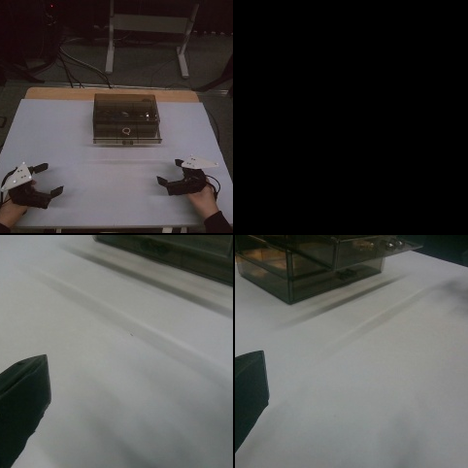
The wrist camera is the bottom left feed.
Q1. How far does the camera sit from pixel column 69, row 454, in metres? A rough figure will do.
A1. 0.14m

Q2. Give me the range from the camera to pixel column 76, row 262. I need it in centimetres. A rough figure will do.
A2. 29cm

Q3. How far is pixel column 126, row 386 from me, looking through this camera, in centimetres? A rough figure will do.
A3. 16cm

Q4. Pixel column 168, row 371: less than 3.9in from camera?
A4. No

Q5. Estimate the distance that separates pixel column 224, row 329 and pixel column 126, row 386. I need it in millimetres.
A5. 100mm

